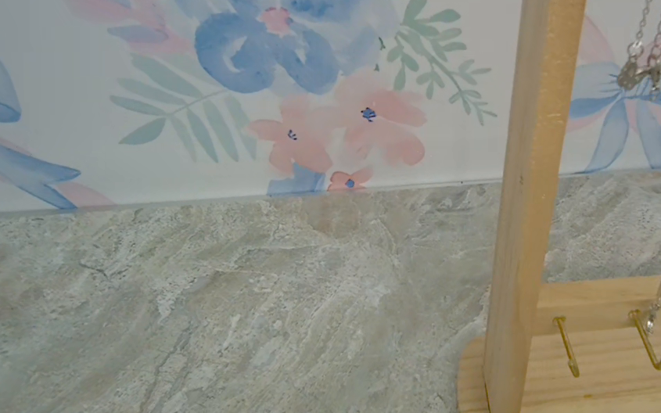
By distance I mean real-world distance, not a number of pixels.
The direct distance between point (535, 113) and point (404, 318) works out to 0.220 meters.
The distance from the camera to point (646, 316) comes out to 0.238 meters.
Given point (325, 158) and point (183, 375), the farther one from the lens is point (325, 158).
